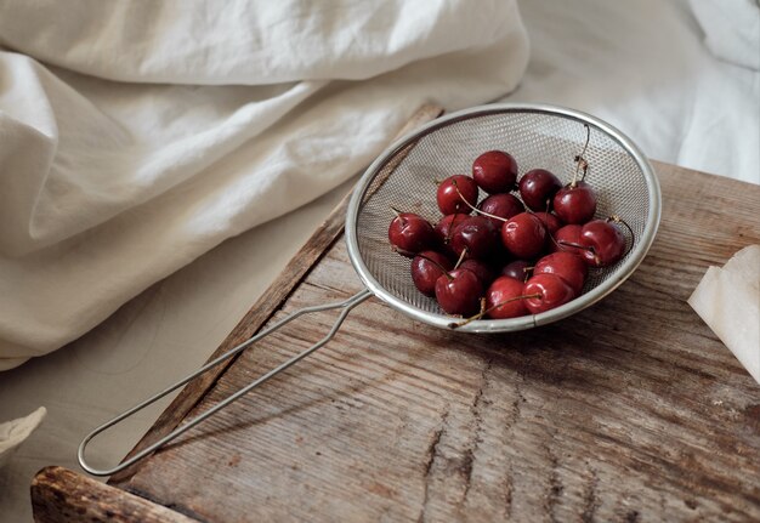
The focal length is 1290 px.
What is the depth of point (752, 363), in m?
0.633
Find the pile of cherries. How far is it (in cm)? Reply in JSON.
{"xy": [508, 240], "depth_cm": 67.3}
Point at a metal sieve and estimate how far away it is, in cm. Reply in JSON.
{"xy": [418, 197], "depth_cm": 75.6}
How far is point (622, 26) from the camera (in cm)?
99.8
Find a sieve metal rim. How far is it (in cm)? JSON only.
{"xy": [527, 319], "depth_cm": 63.1}
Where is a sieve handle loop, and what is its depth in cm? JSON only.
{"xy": [227, 401], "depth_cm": 64.8}
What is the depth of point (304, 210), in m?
0.864
